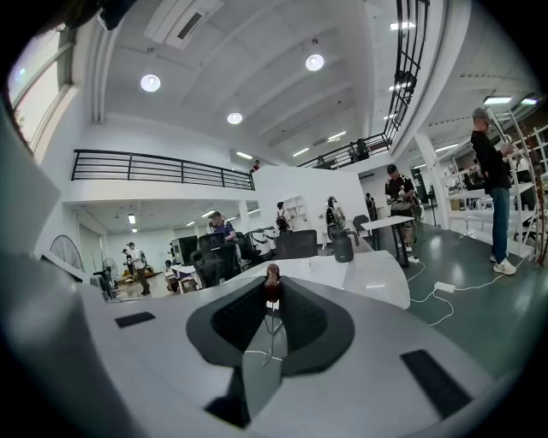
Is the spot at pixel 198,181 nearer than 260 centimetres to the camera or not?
No
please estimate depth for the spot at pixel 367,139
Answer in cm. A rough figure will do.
Approximately 403 centimetres
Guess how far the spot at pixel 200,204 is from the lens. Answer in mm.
Approximately 4141 millimetres
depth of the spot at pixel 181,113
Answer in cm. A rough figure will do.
Approximately 330 centimetres
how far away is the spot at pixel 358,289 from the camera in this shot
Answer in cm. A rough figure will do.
Approximately 45 centimetres
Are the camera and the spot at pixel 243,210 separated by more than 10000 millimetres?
No
